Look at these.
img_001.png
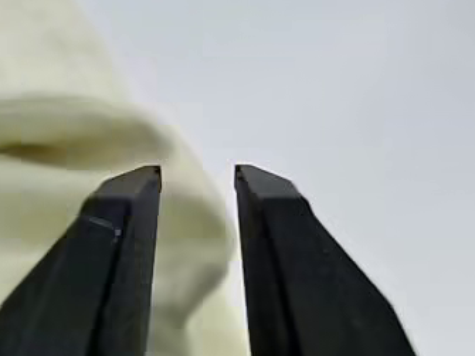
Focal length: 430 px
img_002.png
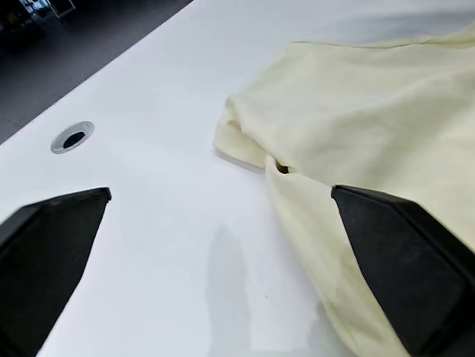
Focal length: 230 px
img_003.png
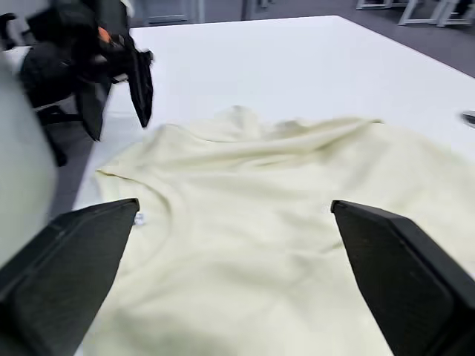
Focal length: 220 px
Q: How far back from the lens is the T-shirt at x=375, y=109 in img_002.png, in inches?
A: 6.8
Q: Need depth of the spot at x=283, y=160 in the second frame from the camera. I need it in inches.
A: 6.9
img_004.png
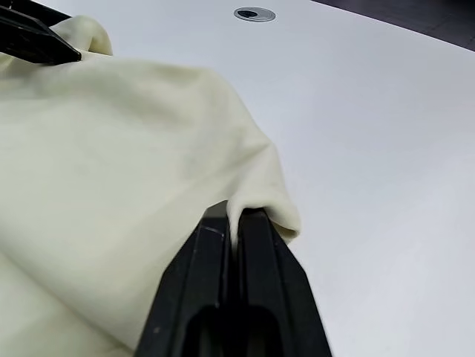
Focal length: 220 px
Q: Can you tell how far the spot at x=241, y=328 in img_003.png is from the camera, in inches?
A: 6.2
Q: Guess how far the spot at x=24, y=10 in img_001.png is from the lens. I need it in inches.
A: 8.8
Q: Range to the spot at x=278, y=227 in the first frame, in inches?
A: 2.8
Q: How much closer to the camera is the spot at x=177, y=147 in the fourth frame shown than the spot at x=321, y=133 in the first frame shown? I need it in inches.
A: 2.7
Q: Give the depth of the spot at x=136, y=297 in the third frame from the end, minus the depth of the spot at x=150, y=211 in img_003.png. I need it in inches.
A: -3.0
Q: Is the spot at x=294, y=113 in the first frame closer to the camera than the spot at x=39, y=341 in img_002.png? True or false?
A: false
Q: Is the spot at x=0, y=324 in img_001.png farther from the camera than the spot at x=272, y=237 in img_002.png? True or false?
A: false
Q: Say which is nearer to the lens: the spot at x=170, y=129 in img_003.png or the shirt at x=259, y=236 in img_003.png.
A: shirt at x=259, y=236 in img_003.png
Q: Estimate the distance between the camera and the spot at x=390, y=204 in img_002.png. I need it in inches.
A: 2.5
